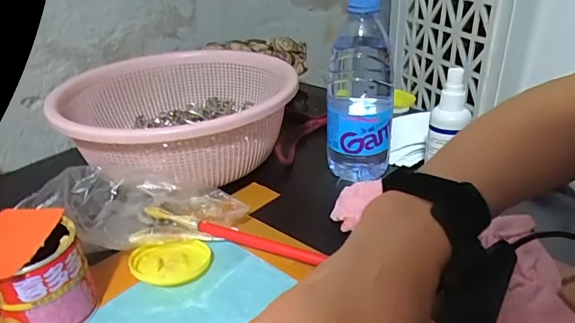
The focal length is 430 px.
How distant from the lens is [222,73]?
2.097 ft

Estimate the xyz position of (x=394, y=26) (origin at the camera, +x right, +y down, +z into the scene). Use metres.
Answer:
(0.255, -0.321, 1.027)

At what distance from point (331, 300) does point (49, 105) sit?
15.06 inches

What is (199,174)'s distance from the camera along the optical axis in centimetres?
44.1

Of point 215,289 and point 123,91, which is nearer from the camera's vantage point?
point 215,289

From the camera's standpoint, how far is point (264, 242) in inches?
15.03

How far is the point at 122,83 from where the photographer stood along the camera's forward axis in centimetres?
59.6

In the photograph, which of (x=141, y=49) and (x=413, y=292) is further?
(x=141, y=49)

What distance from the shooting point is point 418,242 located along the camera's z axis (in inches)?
9.65

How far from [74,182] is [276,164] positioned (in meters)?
0.22

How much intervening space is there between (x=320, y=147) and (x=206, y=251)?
22.2cm

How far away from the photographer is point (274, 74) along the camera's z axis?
57.8 centimetres

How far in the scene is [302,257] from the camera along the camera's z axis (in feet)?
1.22

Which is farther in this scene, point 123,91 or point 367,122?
point 123,91

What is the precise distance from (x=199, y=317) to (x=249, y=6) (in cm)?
64.1

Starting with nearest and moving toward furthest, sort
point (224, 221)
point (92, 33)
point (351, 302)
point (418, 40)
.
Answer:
1. point (351, 302)
2. point (224, 221)
3. point (92, 33)
4. point (418, 40)

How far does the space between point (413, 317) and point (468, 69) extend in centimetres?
64.3

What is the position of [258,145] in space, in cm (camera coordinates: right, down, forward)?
(-3.2, -1.8, 48.2)

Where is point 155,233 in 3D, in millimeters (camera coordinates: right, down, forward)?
(-121, 66, 397)

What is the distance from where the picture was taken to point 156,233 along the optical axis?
1.304 feet

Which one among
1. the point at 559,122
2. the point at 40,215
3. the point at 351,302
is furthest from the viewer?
the point at 40,215

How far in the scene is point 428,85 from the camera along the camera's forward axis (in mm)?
914

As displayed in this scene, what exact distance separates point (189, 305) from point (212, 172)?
149mm
